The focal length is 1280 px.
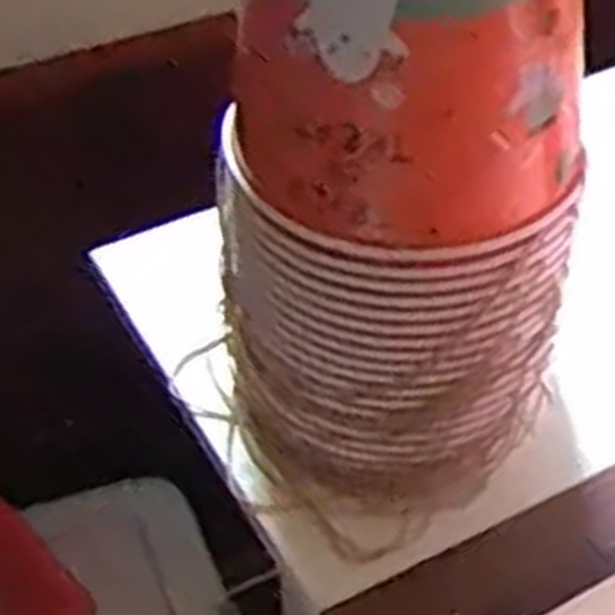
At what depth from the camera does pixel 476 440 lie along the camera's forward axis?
61.4 cm

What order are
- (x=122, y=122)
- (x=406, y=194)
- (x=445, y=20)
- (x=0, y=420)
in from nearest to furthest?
(x=445, y=20), (x=406, y=194), (x=122, y=122), (x=0, y=420)

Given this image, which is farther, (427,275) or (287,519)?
(287,519)

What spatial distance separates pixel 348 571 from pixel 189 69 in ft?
1.752

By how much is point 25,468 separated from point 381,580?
0.810 meters

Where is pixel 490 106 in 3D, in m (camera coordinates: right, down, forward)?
(0.072, -0.079, 0.500)

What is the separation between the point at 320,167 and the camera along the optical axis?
0.523 meters

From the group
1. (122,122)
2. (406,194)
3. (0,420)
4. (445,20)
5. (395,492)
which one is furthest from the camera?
(0,420)

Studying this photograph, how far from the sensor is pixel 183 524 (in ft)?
3.871

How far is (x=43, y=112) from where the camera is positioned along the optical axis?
989 mm

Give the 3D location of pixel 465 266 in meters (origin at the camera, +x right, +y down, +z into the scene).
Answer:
(0.068, -0.018, 0.546)

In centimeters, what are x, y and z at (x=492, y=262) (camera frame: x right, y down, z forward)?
(7.9, -1.9, 54.6)

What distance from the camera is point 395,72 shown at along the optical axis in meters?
0.486

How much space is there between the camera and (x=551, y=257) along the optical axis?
0.567 metres

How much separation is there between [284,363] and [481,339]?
103mm

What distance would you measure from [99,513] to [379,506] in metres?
0.594

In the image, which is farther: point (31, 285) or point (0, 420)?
point (0, 420)

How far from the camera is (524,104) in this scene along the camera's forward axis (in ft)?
1.663

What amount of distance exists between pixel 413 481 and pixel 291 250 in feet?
0.445

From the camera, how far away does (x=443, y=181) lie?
51.8 centimetres

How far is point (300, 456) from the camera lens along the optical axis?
64.8cm

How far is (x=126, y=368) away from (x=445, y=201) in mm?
789

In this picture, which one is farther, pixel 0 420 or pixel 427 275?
pixel 0 420
